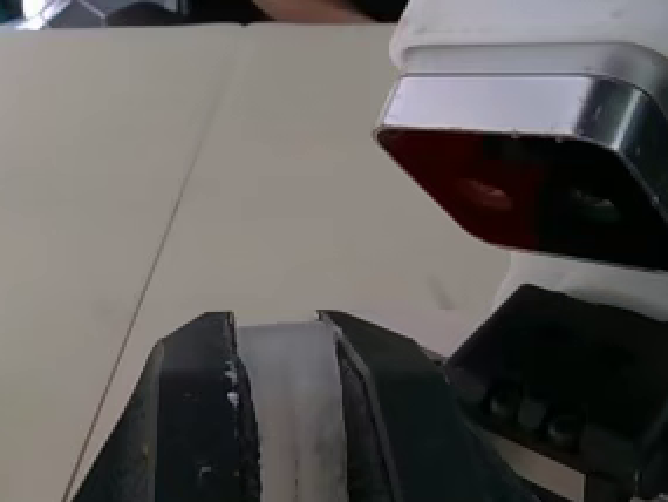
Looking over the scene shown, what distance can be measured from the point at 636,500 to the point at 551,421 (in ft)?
0.05

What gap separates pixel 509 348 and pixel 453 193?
31mm

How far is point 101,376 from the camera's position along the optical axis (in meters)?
0.40

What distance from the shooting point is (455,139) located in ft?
0.45

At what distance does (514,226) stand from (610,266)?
0.62 inches

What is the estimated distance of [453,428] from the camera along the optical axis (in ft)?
0.25

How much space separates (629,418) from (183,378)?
9.1 centimetres

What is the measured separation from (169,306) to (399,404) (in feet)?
1.23

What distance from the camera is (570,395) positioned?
0.15 m

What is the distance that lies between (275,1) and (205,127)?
512 millimetres

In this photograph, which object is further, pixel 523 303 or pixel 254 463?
pixel 523 303

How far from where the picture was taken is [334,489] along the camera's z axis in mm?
83

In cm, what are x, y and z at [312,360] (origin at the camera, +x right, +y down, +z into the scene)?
(-0.2, 1.1, 9.0)

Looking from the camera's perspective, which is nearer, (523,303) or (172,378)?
(172,378)

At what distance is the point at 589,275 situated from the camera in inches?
6.67

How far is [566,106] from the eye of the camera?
12.7 cm

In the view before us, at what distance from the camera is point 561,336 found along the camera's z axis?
0.542 feet

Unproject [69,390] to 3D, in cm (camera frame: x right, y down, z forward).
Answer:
(-11.5, 6.1, 39.2)

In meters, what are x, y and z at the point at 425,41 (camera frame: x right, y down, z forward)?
(0.013, -0.031, 0.142)

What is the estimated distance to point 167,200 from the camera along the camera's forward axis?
0.52 metres
